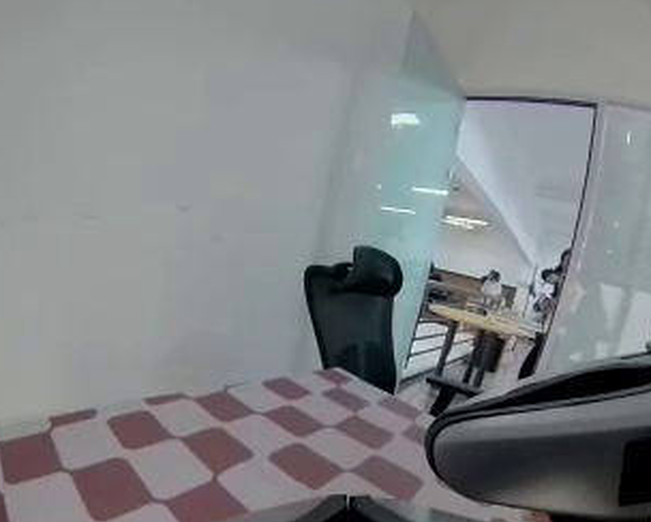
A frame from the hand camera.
| the black office chair at (x=356, y=311) range from camera (millimeters) | 1157 |
| measured depth of the surface at (x=579, y=279) (millimeters) | 1629 |
| the red-and-white checkered cloth at (x=112, y=467) depth value (millimeters) | 270 |
| closer one (the surface at (x=247, y=234), the surface at (x=540, y=90)) | surface at (x=247, y=234) |
| farther one between the surface at (x=118, y=110) and the surface at (x=157, y=508) | surface at (x=118, y=110) |
